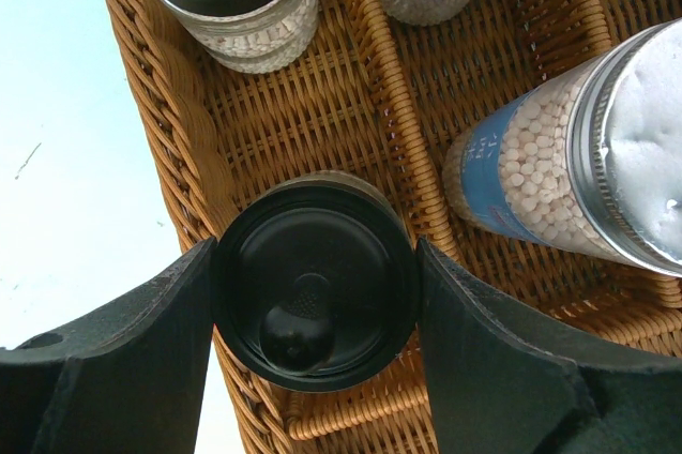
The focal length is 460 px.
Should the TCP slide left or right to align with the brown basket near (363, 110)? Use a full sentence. Relative to my fingers, the brown basket near (363, 110) is on my right.
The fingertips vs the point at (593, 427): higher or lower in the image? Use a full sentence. The fingertips are higher in the image.
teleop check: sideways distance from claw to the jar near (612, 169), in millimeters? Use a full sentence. The lateral move that lines the hand up with the jar near (612, 169) is 62 millimeters right.
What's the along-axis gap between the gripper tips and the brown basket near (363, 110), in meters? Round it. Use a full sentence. Projected onto the approach axis, the distance from the fingertips to the brown basket near (363, 110) comes to 0.11 meters.
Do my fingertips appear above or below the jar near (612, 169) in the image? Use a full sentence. The fingertips appear below the jar near (612, 169) in the image.
